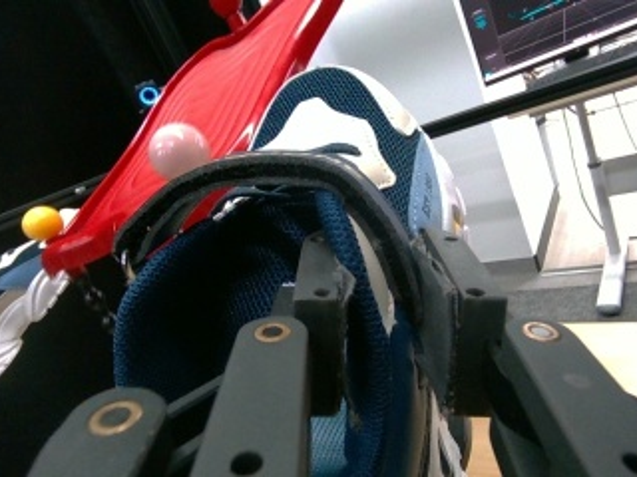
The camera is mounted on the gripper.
**Please compute the straight-line distance between point (208,64) and point (468,336). Measure in metres. Digits only.**
0.5

**Please compute the straight-line distance between point (544,382) and point (608,320). Measure in metres. Digits only.**
1.6

**Please compute the straight-line distance between point (108,128) and point (536,315). Measure in metres. Digits only.**
1.6

**Camera distance of point (608,320)? Measure in metres. Digits only.**
1.3

